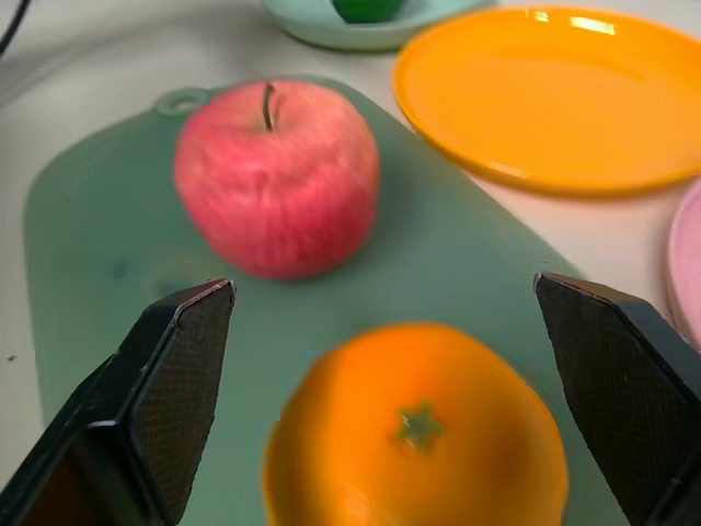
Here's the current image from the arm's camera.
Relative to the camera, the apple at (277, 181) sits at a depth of 142mm.
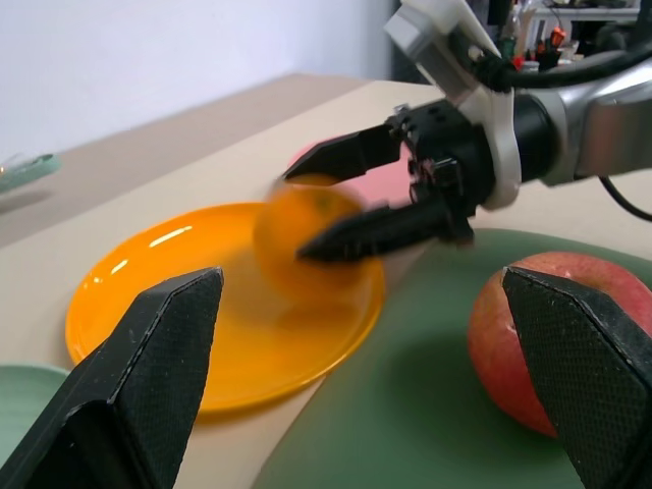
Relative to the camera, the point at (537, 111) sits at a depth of 203mm.
